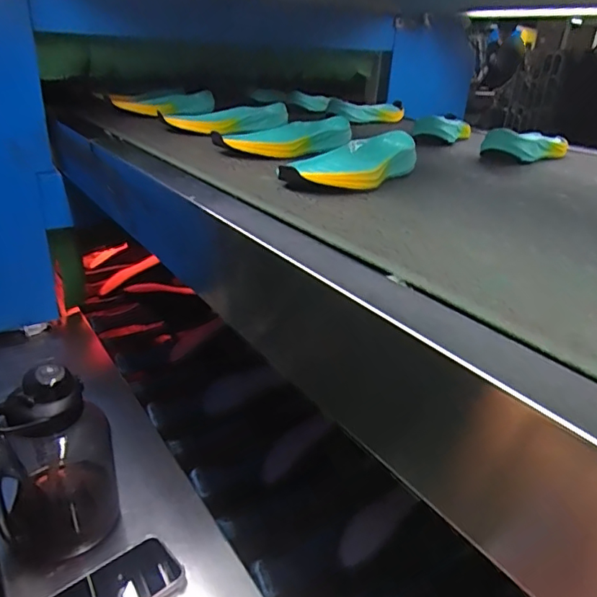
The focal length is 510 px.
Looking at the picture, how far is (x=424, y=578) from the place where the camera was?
2.073 ft

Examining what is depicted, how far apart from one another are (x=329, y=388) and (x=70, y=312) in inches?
27.84

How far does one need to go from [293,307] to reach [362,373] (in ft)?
0.438

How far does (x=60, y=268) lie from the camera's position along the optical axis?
4.123ft

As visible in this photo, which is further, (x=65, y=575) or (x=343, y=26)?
(x=343, y=26)

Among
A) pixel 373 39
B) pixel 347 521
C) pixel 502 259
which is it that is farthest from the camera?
pixel 373 39

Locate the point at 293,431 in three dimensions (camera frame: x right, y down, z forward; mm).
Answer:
(-8, 222, 853)

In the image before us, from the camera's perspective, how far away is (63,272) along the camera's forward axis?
50.05 inches

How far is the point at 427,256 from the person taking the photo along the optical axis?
399 mm

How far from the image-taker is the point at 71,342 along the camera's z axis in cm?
111.7

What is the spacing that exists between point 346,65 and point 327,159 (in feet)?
2.716

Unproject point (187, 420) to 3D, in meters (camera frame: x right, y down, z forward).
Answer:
(-0.199, 0.218, 0.912)

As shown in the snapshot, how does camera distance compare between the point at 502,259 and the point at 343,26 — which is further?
the point at 343,26

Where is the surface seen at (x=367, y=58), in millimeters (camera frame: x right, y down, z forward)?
(177, -617, 1336)

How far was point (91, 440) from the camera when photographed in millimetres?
580

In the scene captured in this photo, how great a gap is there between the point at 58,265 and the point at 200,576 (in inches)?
35.88

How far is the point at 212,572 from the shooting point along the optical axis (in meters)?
0.593

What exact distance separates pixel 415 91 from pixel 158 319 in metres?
0.904

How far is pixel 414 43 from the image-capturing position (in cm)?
130.8

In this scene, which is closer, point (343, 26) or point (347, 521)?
point (347, 521)

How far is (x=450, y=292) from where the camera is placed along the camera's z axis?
33.6cm

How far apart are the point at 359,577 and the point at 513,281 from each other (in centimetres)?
46.2

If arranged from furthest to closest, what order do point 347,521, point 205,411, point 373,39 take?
point 373,39 > point 205,411 > point 347,521
